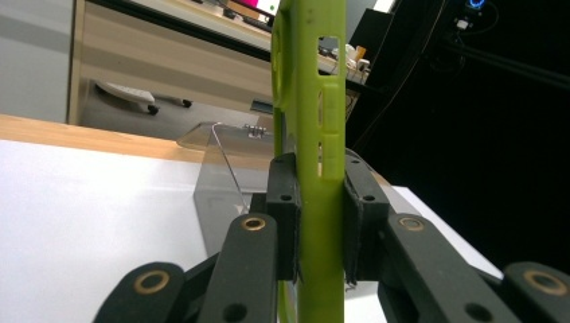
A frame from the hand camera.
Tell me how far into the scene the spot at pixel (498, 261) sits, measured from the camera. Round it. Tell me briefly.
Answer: The depth of the spot at pixel (498, 261) is 47 inches.
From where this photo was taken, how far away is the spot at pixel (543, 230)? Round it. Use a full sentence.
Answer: Seen from the camera, the spot at pixel (543, 230) lies at a depth of 42 inches.
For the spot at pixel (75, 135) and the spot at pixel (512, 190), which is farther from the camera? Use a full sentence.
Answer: Between the spot at pixel (75, 135) and the spot at pixel (512, 190), the one lying at greater depth is the spot at pixel (512, 190).
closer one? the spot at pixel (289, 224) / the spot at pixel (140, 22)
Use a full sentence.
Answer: Checking the spot at pixel (289, 224) against the spot at pixel (140, 22), the one with less depth is the spot at pixel (289, 224).
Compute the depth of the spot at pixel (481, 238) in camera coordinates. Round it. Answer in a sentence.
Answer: The camera's distance to the spot at pixel (481, 238) comes out to 49 inches.
